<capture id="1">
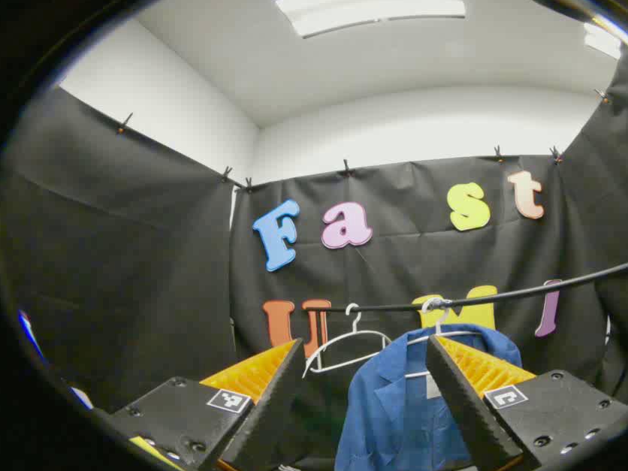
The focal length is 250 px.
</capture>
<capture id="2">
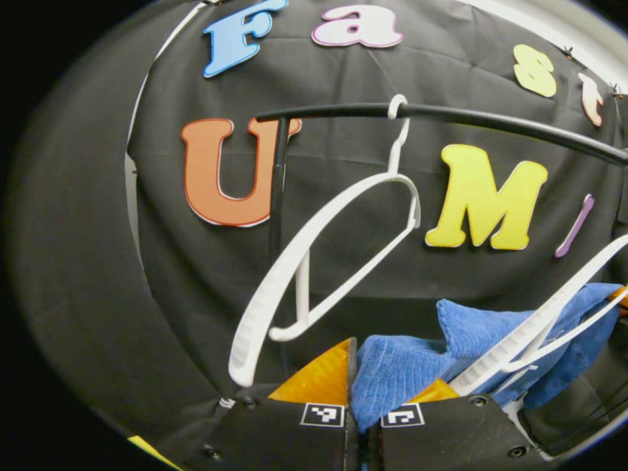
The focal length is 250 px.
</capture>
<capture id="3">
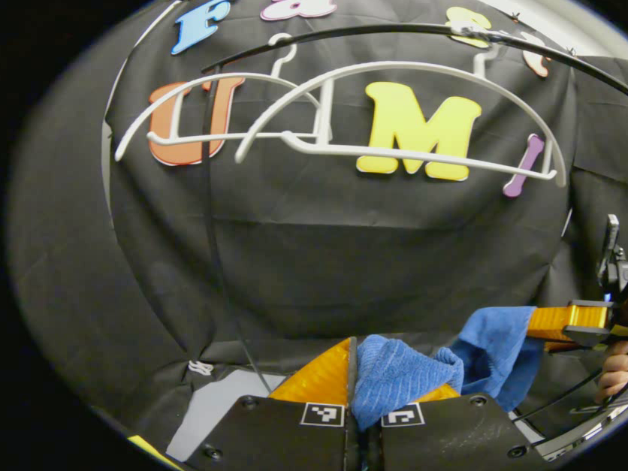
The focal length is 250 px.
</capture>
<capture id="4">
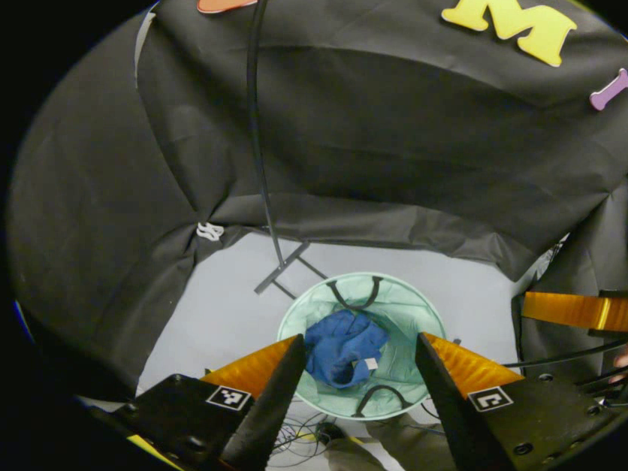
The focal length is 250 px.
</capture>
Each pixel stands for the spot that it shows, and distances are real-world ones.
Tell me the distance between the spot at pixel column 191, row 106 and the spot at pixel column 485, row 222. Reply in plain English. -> Around 3.5ft.
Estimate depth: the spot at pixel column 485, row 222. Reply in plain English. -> Maybe 2.4ft.
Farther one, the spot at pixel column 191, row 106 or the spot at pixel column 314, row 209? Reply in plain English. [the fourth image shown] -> The spot at pixel column 314, row 209 is deeper.
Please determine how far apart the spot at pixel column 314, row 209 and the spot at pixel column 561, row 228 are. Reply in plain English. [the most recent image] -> I'd say 3.3ft.
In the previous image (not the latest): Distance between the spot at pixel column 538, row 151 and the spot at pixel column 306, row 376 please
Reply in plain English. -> I'd say 2.9ft.
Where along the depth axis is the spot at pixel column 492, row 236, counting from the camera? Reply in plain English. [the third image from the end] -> 1.5ft, roughly.
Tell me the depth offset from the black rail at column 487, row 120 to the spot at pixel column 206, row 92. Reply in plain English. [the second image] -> Roughly 1.0ft.
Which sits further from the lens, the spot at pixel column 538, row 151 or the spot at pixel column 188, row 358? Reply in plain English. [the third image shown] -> The spot at pixel column 188, row 358 lies farther out.
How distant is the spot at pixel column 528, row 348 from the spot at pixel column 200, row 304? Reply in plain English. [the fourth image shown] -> About 4.6ft apart.
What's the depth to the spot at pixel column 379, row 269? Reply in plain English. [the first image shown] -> Somewhere near 2.8ft.
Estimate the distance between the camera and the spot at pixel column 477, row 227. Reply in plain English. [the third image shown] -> 2.0ft, roughly.
